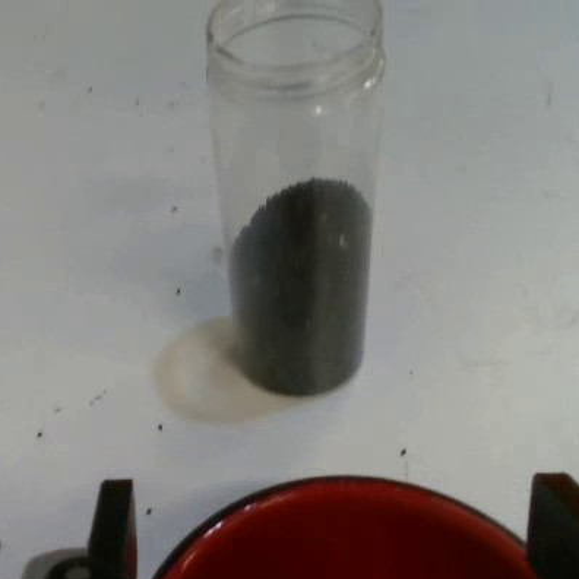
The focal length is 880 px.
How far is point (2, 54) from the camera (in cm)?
68.4
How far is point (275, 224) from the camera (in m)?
0.348
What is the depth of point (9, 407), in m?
0.456
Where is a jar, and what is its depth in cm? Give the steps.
Position in the image: (316, 263)
Edges: (220, 197), (373, 197)
Apparent span = 373 - 220 = 153 px
Physical span ≈ 6.1 cm
Depth = focal length · physical span / apparent span = 880 · 6.1 / 153 = 35.1 cm
